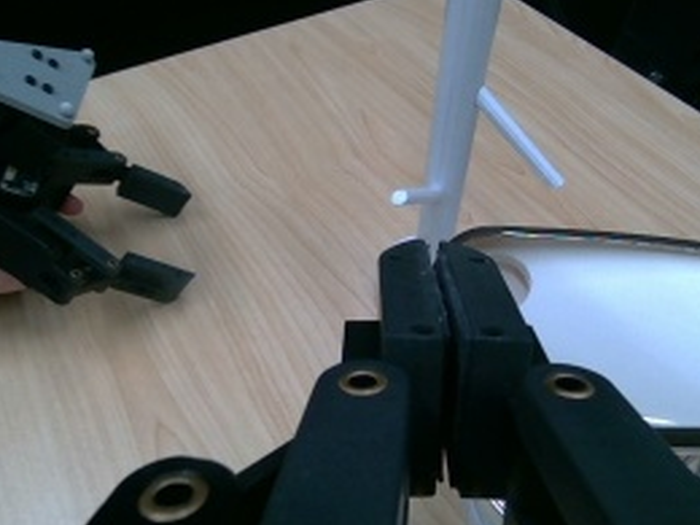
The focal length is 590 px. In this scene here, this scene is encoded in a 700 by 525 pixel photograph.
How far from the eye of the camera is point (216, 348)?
12.77 inches

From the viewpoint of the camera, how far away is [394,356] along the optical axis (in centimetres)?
8.0

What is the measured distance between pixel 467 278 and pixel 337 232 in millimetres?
285

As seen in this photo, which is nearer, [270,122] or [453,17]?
[453,17]

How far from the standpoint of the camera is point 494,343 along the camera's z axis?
0.08 metres

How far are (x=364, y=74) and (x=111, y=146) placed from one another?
0.683 feet

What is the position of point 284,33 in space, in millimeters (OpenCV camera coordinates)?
(-59, -207, 538)

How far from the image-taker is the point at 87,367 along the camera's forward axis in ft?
1.04

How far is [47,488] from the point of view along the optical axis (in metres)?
0.28

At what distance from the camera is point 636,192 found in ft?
1.31

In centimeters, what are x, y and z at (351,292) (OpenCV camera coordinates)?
(0.1, 1.8, 34.7)

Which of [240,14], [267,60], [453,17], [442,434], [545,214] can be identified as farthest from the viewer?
[240,14]

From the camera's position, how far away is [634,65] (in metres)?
1.65

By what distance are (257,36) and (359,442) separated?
0.53 metres

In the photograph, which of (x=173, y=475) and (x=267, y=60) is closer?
(x=173, y=475)

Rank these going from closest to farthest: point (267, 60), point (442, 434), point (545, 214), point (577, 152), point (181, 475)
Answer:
point (181, 475) < point (442, 434) < point (545, 214) < point (577, 152) < point (267, 60)

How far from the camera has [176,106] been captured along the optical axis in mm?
467

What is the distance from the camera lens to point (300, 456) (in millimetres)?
61

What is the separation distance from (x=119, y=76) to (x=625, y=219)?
410 mm

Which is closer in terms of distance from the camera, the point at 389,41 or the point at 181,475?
the point at 181,475

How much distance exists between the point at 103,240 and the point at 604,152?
13.94 inches

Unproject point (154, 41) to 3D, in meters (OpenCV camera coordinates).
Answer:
(-0.243, -0.276, 0.751)

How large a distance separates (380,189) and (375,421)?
13.57 inches
